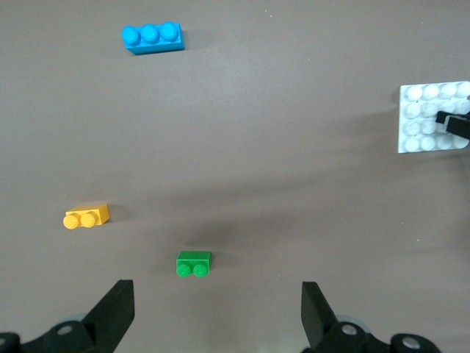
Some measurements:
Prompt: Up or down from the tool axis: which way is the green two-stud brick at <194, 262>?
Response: down

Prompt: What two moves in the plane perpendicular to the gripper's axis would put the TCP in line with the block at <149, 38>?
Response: 133 millimeters left, then 264 millimeters up

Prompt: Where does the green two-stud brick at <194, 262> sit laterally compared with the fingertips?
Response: 72 millimeters left

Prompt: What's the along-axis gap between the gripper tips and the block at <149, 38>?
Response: 318 millimeters

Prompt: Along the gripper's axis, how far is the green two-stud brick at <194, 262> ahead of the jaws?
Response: 372 millimeters

